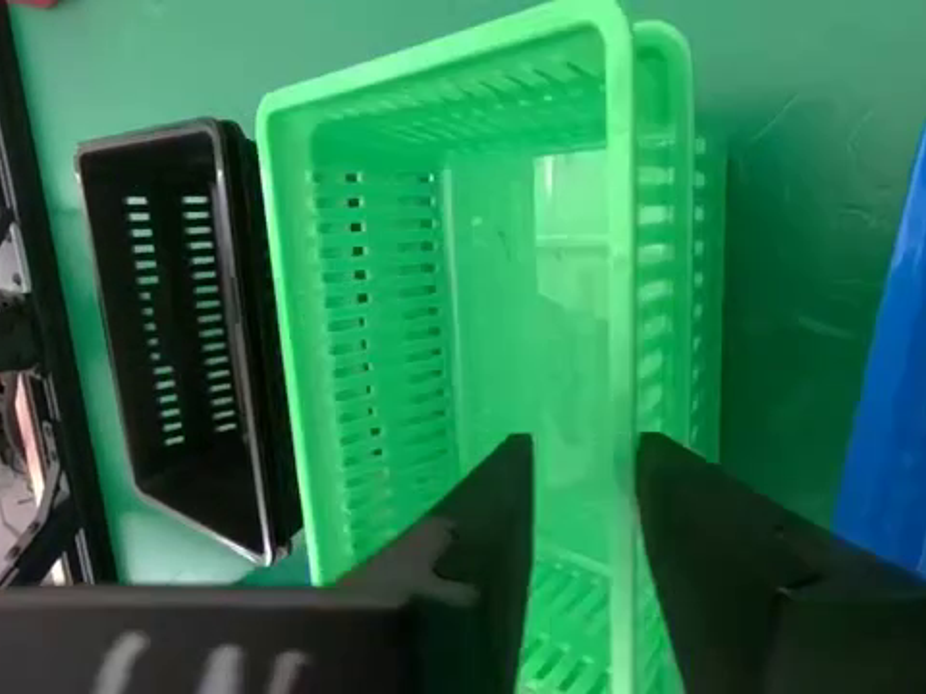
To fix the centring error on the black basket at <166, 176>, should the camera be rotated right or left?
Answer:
left
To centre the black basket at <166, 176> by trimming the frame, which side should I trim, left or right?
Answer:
right
